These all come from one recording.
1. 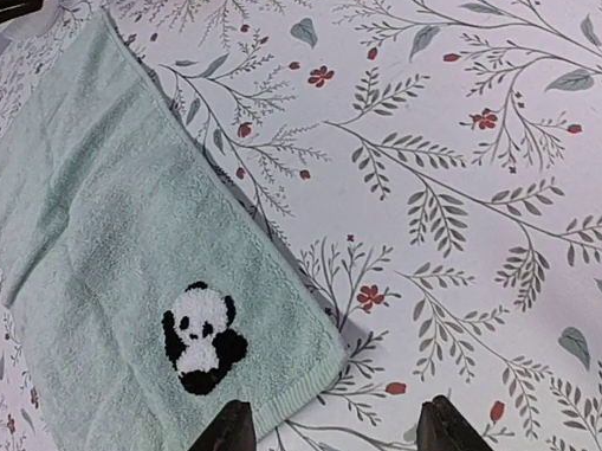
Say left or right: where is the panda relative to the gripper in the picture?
left

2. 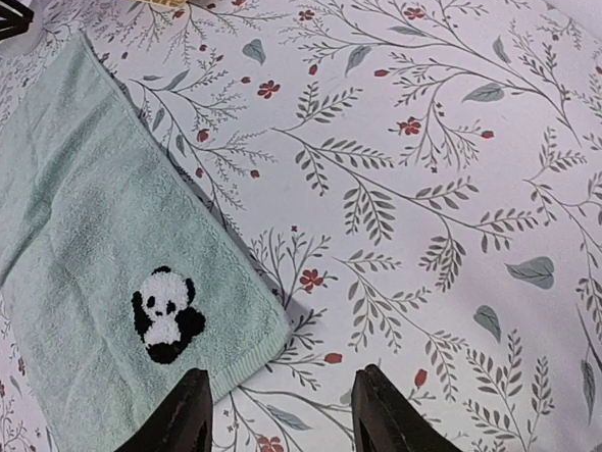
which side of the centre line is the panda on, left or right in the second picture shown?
left

